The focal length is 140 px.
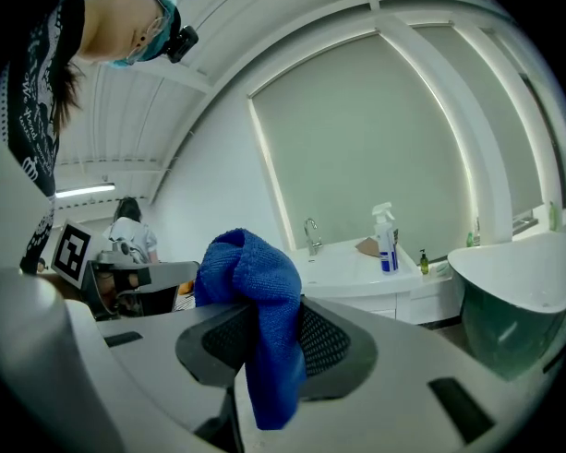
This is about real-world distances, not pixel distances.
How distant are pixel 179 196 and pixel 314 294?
2700 millimetres

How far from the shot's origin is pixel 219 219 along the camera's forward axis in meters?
1.592

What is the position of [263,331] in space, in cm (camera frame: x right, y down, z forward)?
(-1.3, 7.3, 8.3)

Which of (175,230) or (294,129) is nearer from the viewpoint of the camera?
(294,129)

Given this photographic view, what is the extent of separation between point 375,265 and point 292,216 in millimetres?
854

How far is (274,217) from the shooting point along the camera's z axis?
1203 millimetres

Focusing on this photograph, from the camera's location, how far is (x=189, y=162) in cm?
183.1

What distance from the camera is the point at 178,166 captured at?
2.054m

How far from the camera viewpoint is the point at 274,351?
0.261 ft

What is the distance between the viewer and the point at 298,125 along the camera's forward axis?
1105mm

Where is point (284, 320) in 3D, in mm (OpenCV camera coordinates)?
(2, 63, 83)

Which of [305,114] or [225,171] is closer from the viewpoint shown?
[305,114]

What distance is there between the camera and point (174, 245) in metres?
2.577

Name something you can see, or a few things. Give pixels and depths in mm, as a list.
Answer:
- blue cloth (257, 299): 82 mm

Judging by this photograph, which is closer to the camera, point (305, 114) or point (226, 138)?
point (305, 114)

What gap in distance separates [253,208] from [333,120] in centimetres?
106.7

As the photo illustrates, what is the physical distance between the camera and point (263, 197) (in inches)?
48.53

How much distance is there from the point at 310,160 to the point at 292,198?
378 millimetres
